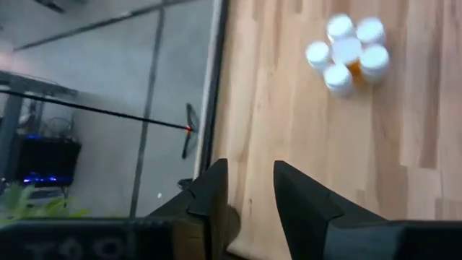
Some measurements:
(1) Is it true that the white bottle at [318, 50] is anywhere but the right half of the image?
Solution: No
(2) To slide the pill bottle at [374, 61] to the nearest side edge of the photo, which way should it move, right or left?
Solution: Right
(3) If you cut the picture in two and binned the half with the white bottle at [318, 50], which half, right or left, did you bin?
Solution: Right
